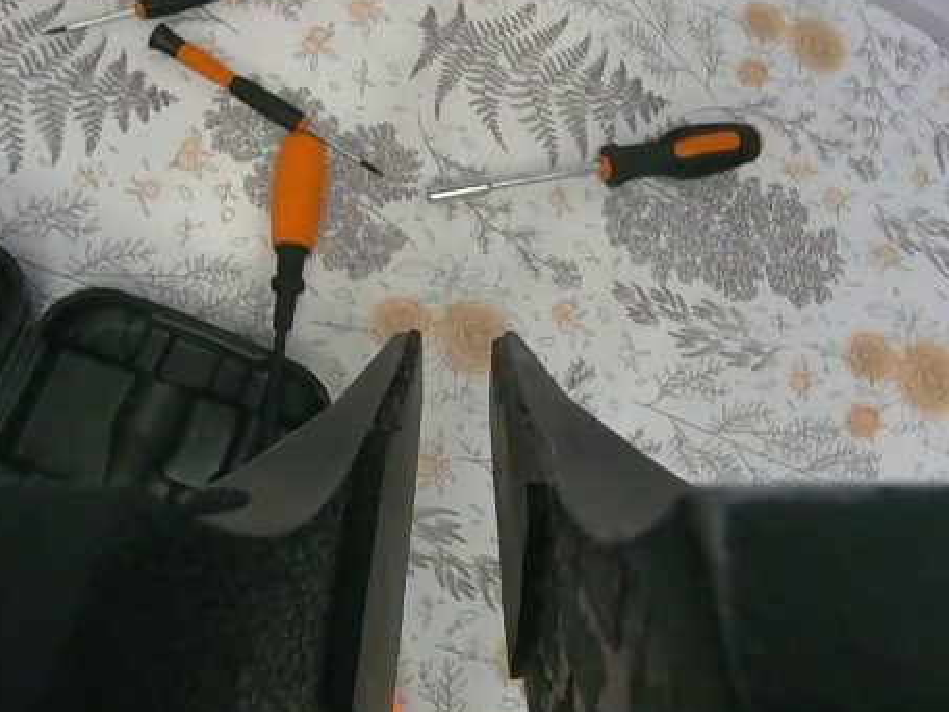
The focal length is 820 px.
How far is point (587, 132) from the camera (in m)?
0.481
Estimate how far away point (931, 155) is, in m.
0.530
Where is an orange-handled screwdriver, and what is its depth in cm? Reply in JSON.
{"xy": [689, 153], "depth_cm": 46.0}
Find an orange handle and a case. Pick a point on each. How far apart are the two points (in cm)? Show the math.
Orange handle: at (300, 163), depth ≈ 42.4 cm
Case: at (115, 388), depth ≈ 38.0 cm
Offset across the image ≈ 13.5 cm
Depth offset = 42.4 − 38.0 = 4.4 cm
Total distance = √(offset across the image² + depth offset²) = √(13.5² + 4.4²) = 14.2 cm
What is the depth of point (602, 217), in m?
0.469
